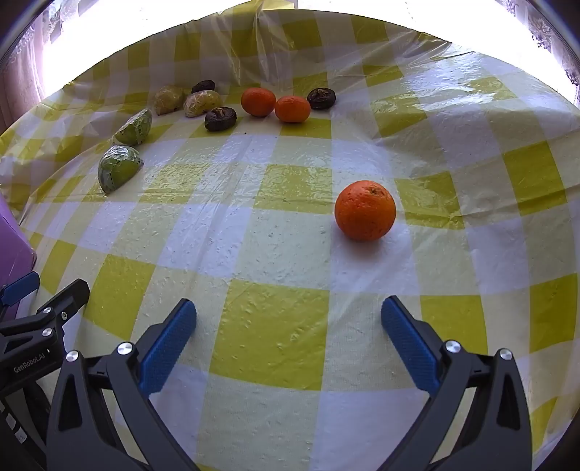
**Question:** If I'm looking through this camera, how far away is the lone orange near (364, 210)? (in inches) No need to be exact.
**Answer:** Roughly 5 in

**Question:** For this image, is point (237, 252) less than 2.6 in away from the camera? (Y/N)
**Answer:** N

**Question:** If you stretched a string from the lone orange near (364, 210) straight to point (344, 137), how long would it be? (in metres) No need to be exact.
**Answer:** Roughly 0.14 m

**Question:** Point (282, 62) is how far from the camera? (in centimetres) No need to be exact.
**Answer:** Roughly 28 cm

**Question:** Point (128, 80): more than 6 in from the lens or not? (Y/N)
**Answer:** Y

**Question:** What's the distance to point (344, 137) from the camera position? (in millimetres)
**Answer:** Roughly 223 mm

